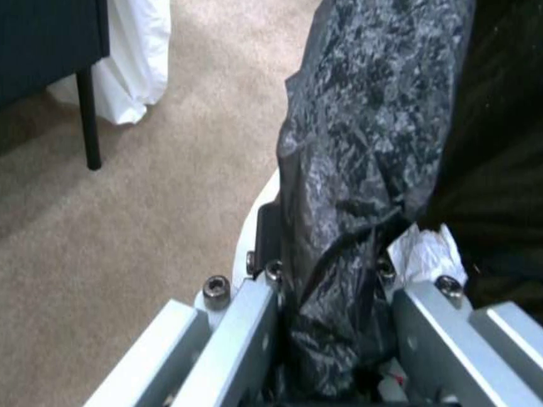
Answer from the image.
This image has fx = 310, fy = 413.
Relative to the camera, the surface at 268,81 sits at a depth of 97.9cm.
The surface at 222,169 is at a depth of 72.1cm.
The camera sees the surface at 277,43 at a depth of 113.5cm.
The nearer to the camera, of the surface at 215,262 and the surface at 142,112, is the surface at 215,262.
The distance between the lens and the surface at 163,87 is 66.6cm.
